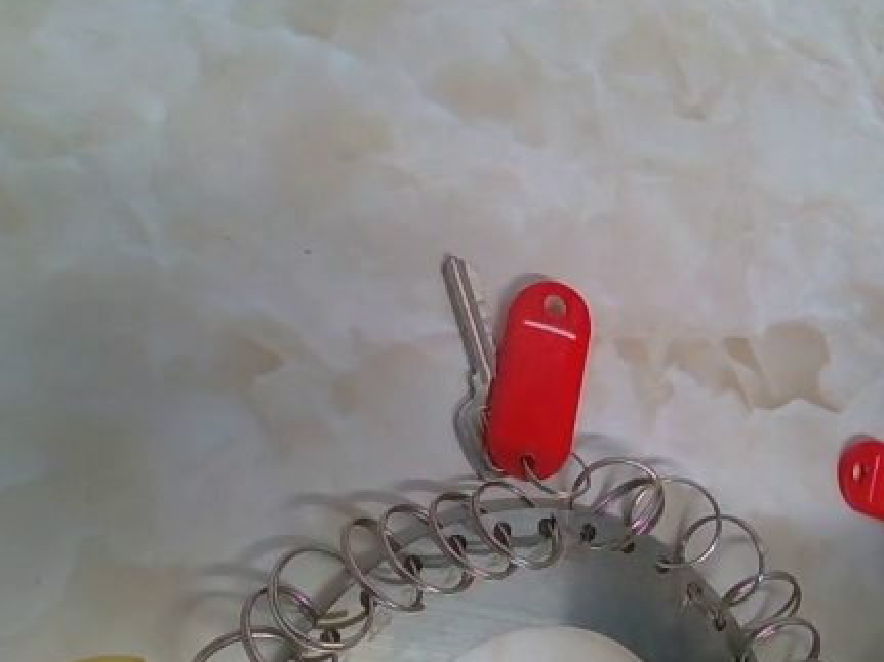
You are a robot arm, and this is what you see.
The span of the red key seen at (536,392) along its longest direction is 1.9 inches.
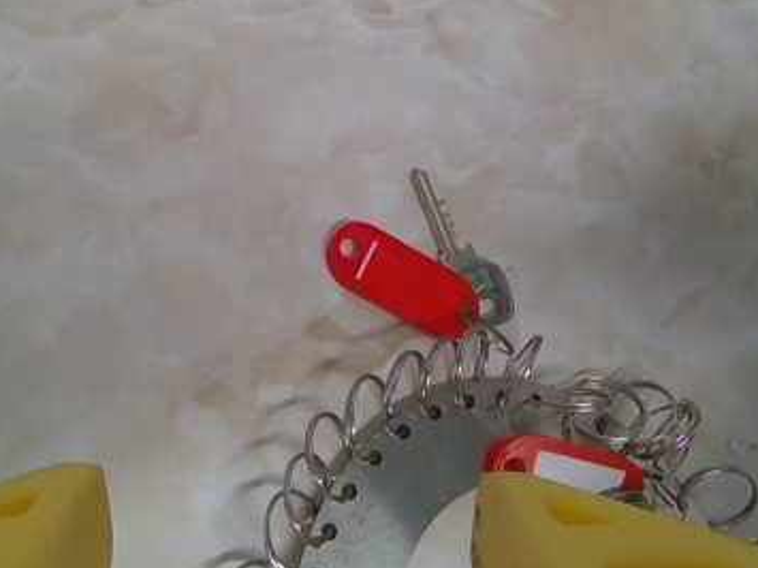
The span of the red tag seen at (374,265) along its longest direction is 1.9 inches.
